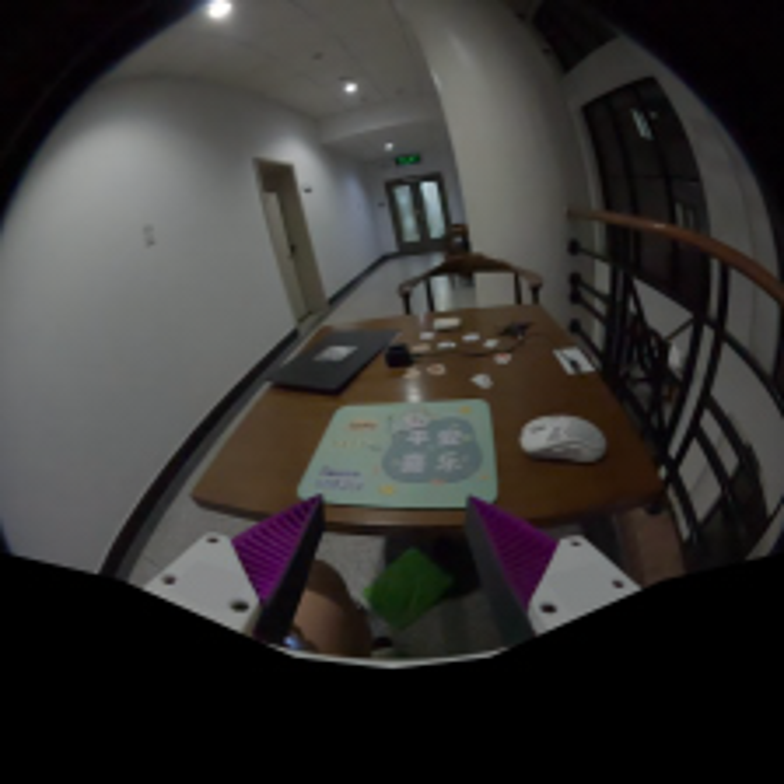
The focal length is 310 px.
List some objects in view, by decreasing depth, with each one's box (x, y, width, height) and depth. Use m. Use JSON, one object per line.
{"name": "wooden chair", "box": [399, 252, 143, 63], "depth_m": 1.459}
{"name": "green cloth", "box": [364, 550, 88, 80], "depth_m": 0.880}
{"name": "small white sticker", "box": [315, 346, 42, 18], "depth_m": 0.743}
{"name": "black laptop", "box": [270, 329, 129, 63], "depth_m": 0.707}
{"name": "black power adapter", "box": [385, 343, 28, 25], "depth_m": 0.647}
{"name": "white card", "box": [553, 346, 42, 28], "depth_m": 0.551}
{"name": "green mouse pad", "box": [298, 399, 199, 109], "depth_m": 0.432}
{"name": "white computer mouse", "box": [522, 416, 84, 46], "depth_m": 0.335}

